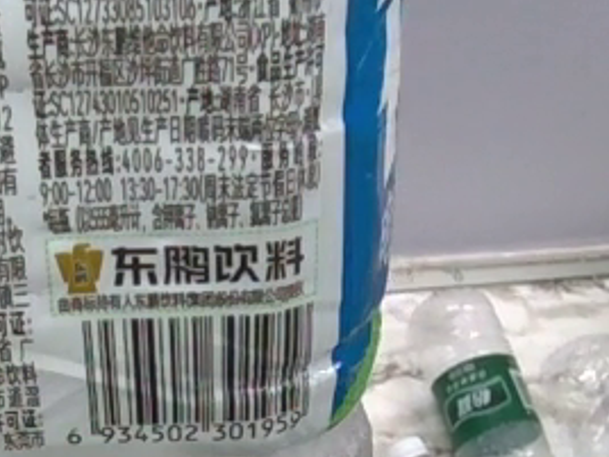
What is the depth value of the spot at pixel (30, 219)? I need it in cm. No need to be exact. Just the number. 8
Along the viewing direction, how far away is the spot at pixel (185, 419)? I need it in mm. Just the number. 91
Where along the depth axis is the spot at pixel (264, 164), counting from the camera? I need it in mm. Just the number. 84
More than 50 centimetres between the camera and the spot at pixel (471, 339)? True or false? True
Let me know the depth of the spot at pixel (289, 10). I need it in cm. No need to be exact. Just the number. 8
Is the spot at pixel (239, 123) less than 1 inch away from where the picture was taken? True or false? False
